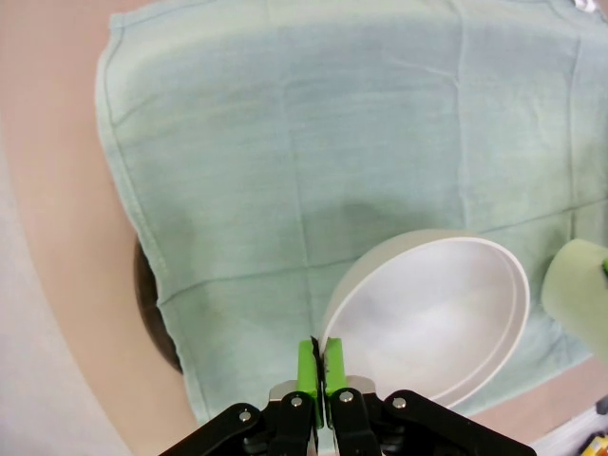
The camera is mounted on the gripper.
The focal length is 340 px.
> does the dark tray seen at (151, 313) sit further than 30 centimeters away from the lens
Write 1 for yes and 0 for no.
0
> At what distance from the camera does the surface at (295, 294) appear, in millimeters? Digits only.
220
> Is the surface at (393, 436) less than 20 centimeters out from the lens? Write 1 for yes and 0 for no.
1
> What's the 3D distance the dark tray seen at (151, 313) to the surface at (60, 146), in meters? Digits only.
0.121
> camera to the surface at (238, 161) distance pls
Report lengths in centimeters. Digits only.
18.7
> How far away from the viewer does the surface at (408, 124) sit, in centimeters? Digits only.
19.7
